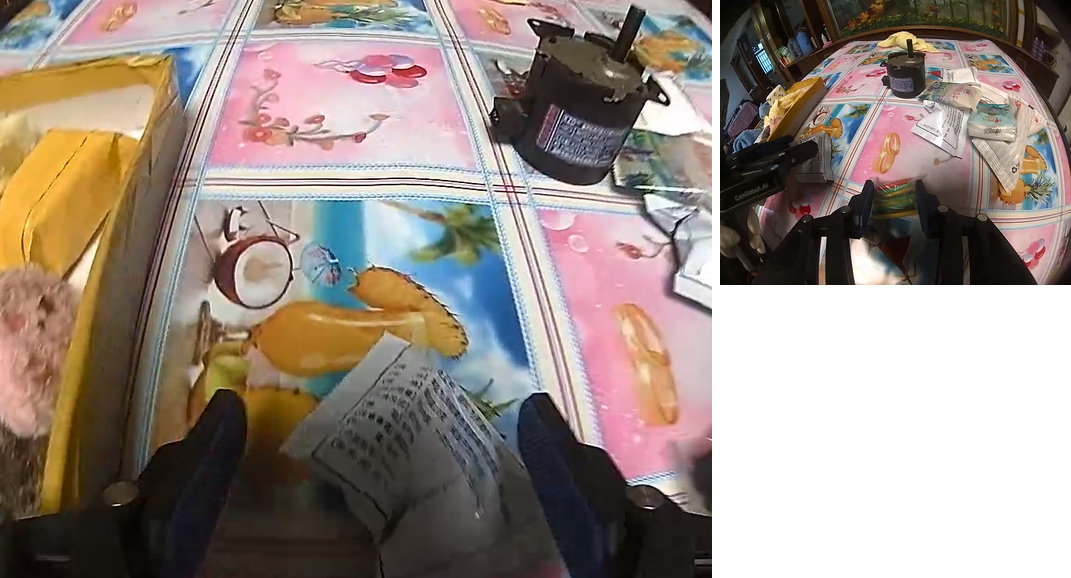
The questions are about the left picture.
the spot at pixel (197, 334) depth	6.2in.
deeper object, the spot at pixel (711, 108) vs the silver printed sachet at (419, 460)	The spot at pixel (711, 108).
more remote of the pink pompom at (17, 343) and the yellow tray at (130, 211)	The yellow tray.
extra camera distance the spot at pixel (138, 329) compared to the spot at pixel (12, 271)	1.7in.
